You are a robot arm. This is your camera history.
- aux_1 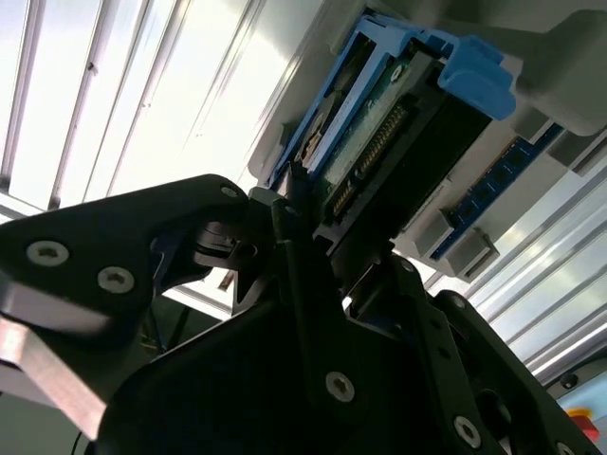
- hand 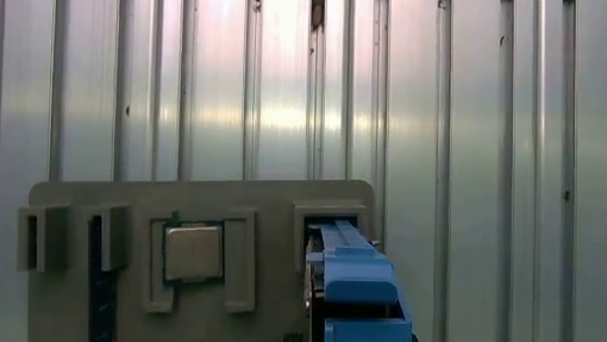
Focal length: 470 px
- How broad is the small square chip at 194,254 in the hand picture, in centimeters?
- 3.2 centimetres
